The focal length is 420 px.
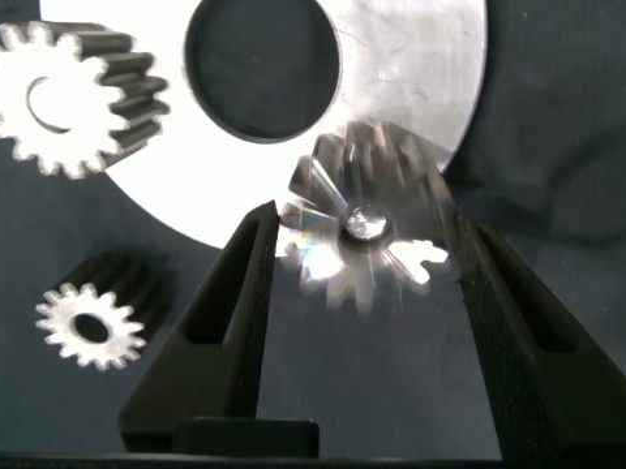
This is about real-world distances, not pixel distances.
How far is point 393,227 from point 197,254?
0.310 feet

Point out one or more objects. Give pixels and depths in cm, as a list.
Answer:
- round silver metal plate [433,65]: 12.7 cm

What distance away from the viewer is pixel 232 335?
7.8 centimetres

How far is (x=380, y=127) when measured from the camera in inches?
5.19

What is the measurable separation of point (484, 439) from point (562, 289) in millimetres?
92

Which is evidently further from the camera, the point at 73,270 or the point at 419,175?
the point at 73,270

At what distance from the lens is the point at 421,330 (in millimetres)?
184

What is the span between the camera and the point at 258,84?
142 mm

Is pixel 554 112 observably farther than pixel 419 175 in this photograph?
Yes

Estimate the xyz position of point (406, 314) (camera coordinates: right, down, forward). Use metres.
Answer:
(0.040, 0.035, 0.181)

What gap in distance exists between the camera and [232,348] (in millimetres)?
76

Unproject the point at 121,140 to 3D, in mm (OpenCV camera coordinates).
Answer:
(-55, -27, 123)

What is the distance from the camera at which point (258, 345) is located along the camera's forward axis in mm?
92

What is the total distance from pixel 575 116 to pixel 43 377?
0.871 ft

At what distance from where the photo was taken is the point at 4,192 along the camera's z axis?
174 mm

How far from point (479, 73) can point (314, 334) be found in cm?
12.4

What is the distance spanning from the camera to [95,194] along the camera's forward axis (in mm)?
170

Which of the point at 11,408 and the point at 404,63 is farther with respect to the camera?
the point at 11,408
